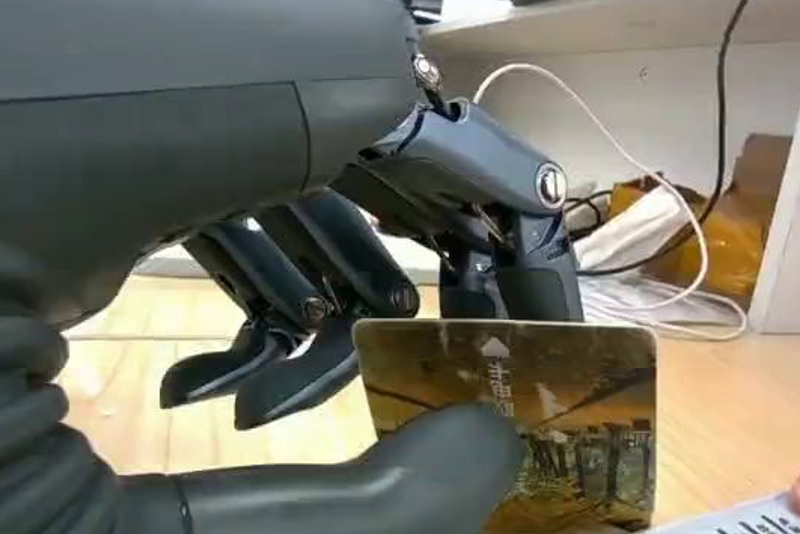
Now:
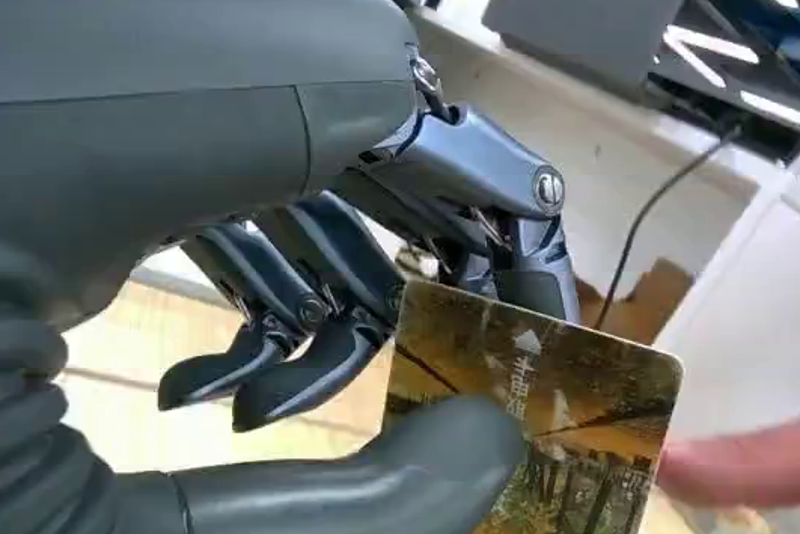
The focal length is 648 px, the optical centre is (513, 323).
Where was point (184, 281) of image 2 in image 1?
hidden
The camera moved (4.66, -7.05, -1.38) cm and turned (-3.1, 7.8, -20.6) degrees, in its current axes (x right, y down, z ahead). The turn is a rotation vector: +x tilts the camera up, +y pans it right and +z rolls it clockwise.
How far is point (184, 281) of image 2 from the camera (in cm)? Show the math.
In image 1: hidden, so can't triangulate
Estimated depth ≈ 36.8 cm
